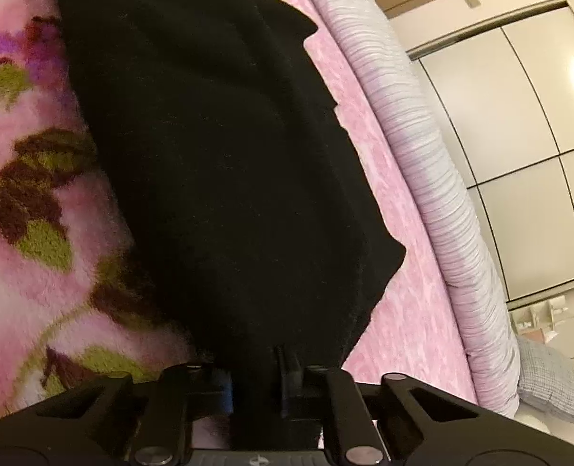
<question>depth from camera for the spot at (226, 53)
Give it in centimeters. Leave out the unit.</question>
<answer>21.5</answer>
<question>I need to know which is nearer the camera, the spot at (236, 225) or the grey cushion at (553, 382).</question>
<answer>spot at (236, 225)</answer>
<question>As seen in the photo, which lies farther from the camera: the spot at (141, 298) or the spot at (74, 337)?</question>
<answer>spot at (141, 298)</answer>
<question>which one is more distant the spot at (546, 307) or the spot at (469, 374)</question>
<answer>spot at (546, 307)</answer>
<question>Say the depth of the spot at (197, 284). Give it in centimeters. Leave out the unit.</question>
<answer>12.5</answer>
